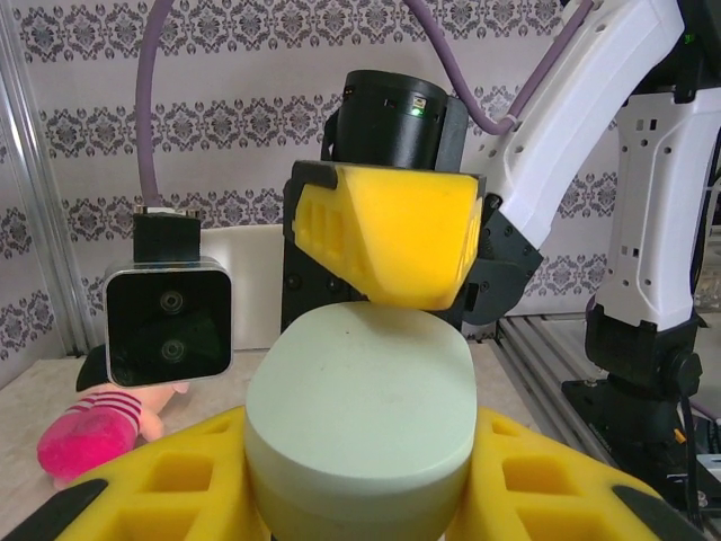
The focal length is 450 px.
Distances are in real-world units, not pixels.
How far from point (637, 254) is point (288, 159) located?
1.595 ft

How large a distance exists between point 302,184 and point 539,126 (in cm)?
19.9

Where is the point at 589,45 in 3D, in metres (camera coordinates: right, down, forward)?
(0.148, -0.143, 0.274)

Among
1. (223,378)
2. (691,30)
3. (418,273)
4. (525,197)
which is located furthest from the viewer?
(223,378)

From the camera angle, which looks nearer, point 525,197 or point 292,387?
point 292,387

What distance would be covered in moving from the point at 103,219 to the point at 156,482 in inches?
29.87

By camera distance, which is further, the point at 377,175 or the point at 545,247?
the point at 545,247

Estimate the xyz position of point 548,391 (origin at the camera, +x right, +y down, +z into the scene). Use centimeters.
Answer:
(24.8, 14.9, 56.0)

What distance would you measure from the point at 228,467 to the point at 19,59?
2.649ft

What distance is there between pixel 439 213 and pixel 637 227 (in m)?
0.352

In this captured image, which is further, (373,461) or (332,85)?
(332,85)

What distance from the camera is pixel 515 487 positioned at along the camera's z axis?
71 mm

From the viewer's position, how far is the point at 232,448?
73 mm

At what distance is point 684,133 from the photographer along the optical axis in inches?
12.72

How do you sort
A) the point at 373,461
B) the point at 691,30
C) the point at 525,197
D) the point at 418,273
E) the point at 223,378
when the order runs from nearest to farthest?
the point at 373,461, the point at 418,273, the point at 525,197, the point at 691,30, the point at 223,378

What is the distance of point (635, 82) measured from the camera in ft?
0.947

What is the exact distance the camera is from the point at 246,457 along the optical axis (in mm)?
71

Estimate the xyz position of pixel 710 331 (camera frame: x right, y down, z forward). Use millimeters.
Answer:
(550, 89, 674)

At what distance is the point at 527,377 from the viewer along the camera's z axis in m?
0.602

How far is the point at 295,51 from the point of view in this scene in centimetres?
63.3

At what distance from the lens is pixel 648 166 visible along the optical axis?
350 mm

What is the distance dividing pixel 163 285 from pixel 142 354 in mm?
25

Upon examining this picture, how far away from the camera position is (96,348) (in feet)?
1.708
